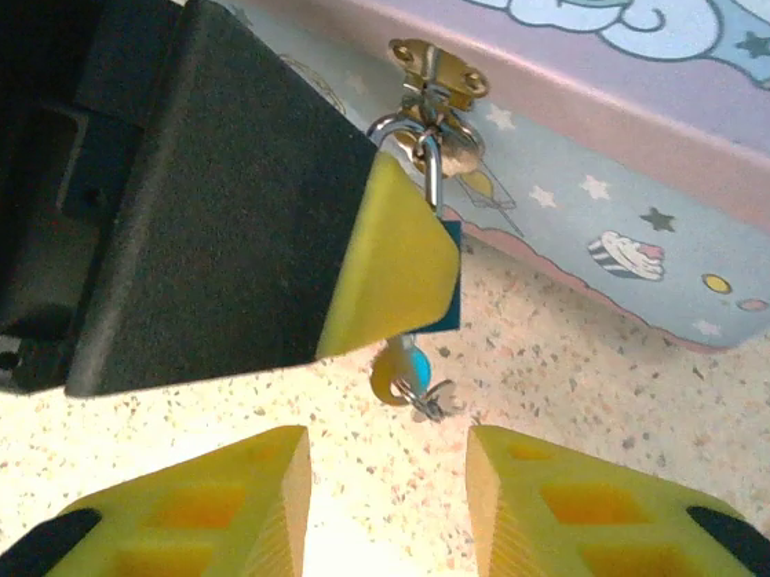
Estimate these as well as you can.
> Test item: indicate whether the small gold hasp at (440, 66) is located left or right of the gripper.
Right
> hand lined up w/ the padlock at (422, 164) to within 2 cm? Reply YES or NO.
NO
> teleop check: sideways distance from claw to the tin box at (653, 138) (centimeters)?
4.3 cm right
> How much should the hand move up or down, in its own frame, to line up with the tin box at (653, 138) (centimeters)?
5.0 cm up
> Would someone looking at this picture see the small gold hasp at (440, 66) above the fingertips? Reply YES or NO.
YES
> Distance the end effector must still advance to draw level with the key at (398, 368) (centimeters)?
~2.7 cm
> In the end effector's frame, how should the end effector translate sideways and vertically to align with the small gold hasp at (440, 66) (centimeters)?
1.0 cm right and 5.8 cm up
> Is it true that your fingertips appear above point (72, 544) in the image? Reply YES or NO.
YES
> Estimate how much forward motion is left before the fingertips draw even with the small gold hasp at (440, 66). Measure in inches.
~1.6 in
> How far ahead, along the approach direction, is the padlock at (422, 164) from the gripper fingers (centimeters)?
~5.3 cm
